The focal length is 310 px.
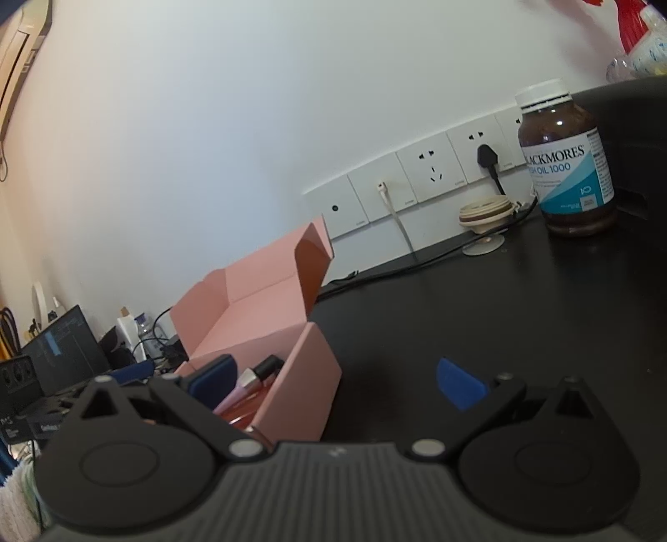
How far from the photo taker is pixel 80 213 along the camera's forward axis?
2.245 ft

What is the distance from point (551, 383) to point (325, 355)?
0.17m

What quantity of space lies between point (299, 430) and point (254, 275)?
0.810 feet

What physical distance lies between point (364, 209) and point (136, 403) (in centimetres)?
44.6

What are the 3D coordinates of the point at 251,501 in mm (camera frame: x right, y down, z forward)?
(-14, 37, 42)

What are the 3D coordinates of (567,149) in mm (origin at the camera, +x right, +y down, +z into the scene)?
(219, -128, 210)

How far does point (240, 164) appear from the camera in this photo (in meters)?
0.51

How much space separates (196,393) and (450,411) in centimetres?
14.6

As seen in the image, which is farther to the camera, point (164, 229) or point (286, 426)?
point (164, 229)

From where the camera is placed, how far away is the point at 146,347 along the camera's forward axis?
70.7cm

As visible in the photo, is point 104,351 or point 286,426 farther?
point 104,351

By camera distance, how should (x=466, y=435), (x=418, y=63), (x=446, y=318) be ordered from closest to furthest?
(x=466, y=435), (x=446, y=318), (x=418, y=63)

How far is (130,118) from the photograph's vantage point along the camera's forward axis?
0.52 metres

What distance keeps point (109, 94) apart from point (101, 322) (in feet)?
2.42

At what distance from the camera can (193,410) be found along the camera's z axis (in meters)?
0.07

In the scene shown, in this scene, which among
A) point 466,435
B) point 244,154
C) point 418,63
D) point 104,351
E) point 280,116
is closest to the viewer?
point 466,435

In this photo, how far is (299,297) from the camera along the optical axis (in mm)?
295

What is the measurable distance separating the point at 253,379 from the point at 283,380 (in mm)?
76

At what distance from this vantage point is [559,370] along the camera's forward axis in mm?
145

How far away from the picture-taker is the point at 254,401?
235 mm

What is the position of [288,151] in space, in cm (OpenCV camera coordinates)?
(-7.9, -22.2, 47.8)

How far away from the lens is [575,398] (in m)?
0.07

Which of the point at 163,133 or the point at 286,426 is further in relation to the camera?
the point at 163,133
